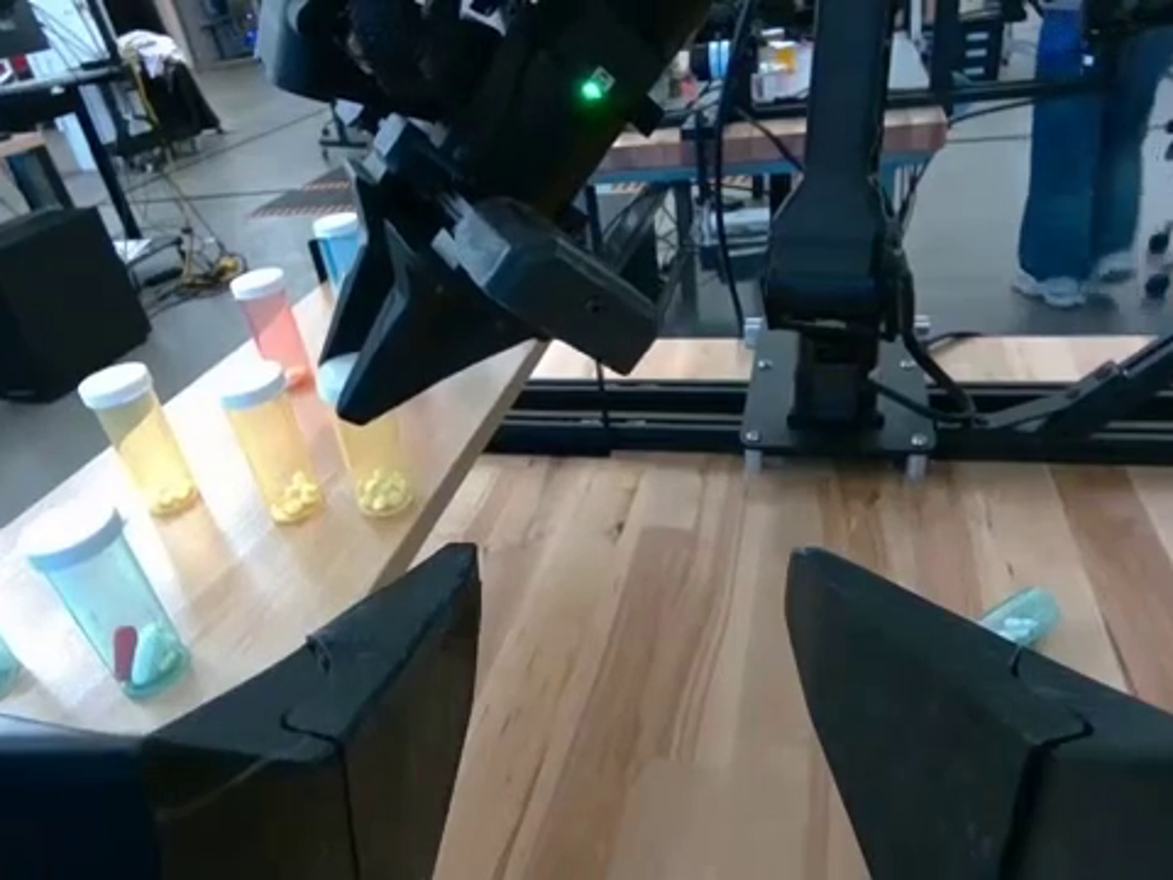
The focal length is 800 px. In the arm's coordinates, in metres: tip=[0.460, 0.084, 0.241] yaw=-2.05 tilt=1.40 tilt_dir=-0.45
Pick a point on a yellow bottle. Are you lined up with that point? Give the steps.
Yellow bottle: at (380, 470)
Going straight down, the gripper lands: below the image
Offset right in the image ≈ -0.096 m
Offset up in the image ≈ 0.164 m
Image right, in the arm's axes = (cos(yaw), sin(yaw)) = (cos(-2.05), sin(-2.05)) = (-0.461, -0.887)
Image up, in the arm's axes = (-sin(yaw), cos(yaw)) = (0.887, -0.461)
Move = offset right · image right + offset up · image up = -0.096 · (-0.461, -0.887) + 0.164 · (0.887, -0.461) = (0.190, 0.010) m
Goal = tip + move = (0.460, 0.084) + (0.190, 0.010) = (0.650, 0.094) m
Distance to move = √(0.190² + 0.010²) = 0.190 m
Lined up (within 0.02 m)? 0.190 ≥ 0.02, so no
